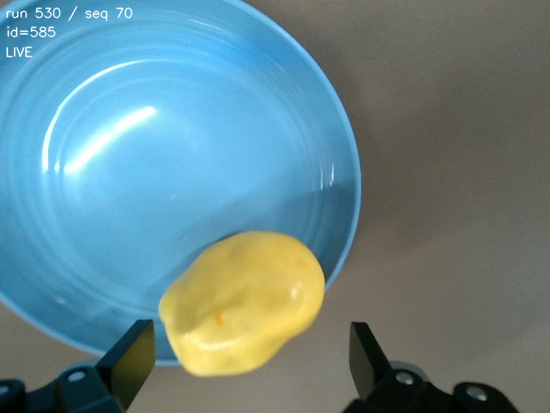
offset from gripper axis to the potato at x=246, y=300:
left by 4 mm; up by 15 mm
